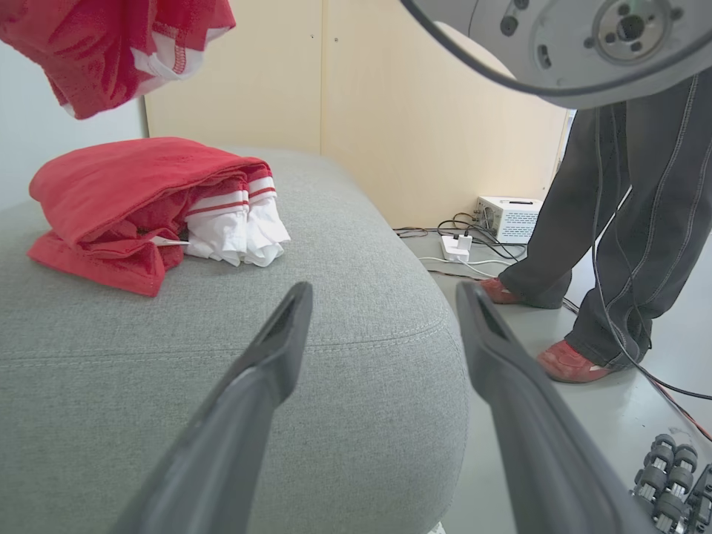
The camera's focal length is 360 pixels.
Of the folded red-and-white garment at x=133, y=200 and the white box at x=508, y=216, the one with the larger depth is the white box.
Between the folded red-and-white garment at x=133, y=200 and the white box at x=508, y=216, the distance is 1.615 meters.
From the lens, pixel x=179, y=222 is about 0.292 meters away.
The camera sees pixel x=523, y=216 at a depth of 1.605 meters.
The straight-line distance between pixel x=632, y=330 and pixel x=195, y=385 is 0.857 meters.
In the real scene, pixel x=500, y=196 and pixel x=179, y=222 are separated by 1.580 meters, point to point.
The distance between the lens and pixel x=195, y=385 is 0.221 meters.
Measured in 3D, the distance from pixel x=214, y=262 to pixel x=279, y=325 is 0.210 meters.
